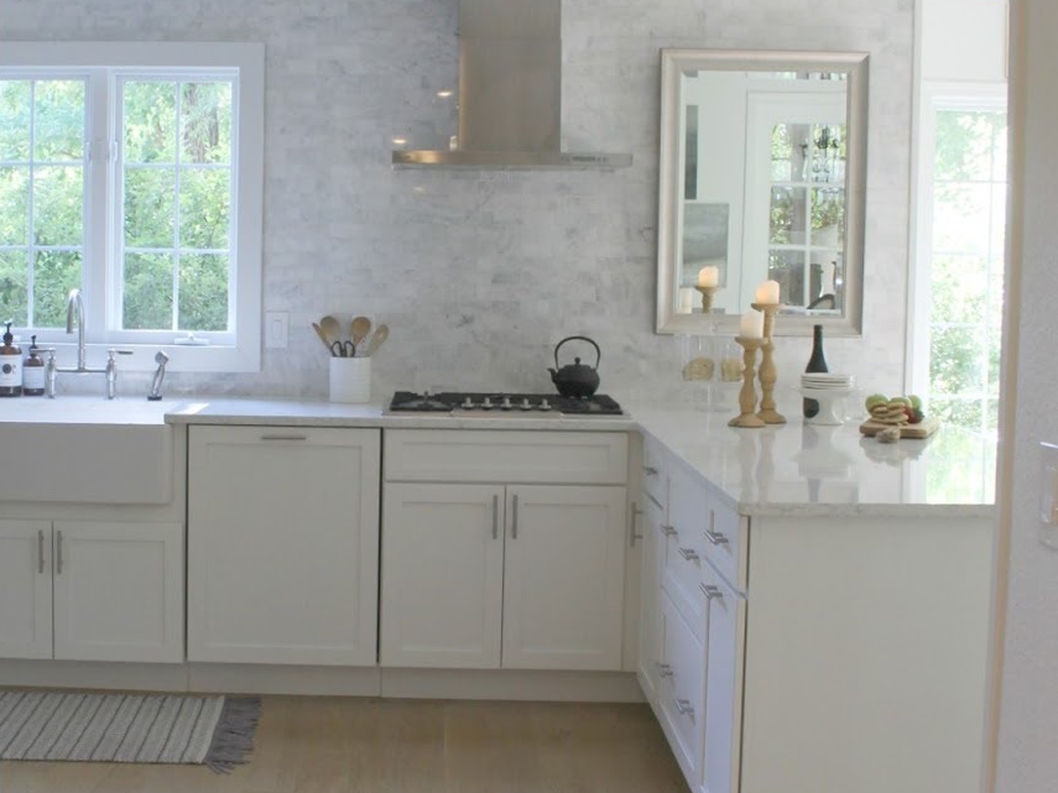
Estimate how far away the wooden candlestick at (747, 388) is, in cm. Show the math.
Opposite edges: (749, 336), (746, 429)
Actual size ≈ 27.1 cm
Apparent size = √((749 − 746)² + (429 − 336)²) = 93 px
Focal length ≈ 1460 px
Depth = focal length × actual size / apparent size = 1460 × 27.1 / 93 = 425.4 cm
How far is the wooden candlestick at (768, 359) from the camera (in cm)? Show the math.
Opposite edges: (765, 307), (773, 426)
Actual size ≈ 35.4 cm
Apparent size = √((773 − 765)² + (426 − 307)²) = 119 px
Depth = focal length × actual size / apparent size = 1460 × 35.4 / 119 = 434.3 cm
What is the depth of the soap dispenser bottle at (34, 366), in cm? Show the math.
Opposite edges: (34, 334), (34, 397)
Actual size ≈ 21.2 cm
Apparent size = 397 − 334 = 63 px
Depth = focal length × actual size / apparent size = 1460 × 21.2 / 63 = 491.3 cm
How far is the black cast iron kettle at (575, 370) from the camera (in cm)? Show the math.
Opposite edges: (575, 334), (575, 399)
Actual size ≈ 21.0 cm
Apparent size = 399 − 334 = 65 px
Depth = focal length × actual size / apparent size = 1460 × 21.0 / 65 = 471.7 cm
